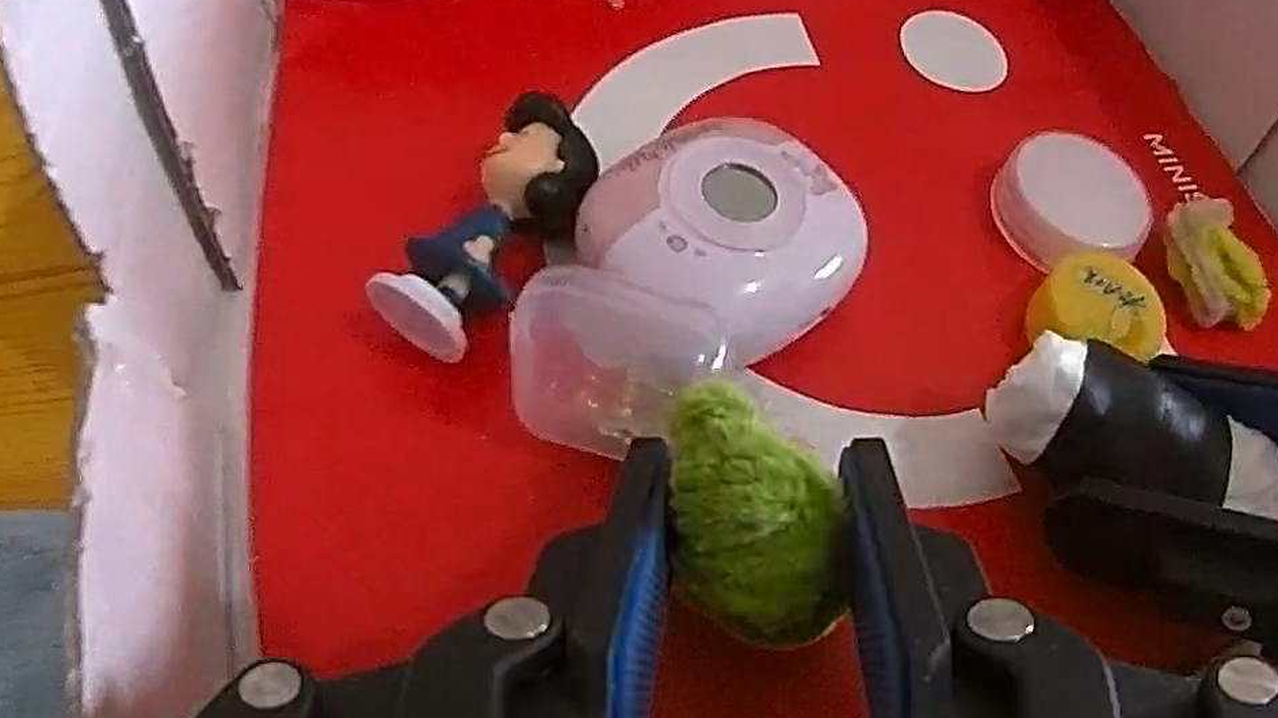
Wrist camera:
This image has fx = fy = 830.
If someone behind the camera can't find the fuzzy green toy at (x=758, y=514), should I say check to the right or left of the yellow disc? Left.
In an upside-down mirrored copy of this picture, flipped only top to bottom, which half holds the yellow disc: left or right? Right.
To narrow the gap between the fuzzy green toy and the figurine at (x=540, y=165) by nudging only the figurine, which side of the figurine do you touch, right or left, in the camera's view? Left.
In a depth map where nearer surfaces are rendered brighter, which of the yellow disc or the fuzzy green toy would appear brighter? The fuzzy green toy.
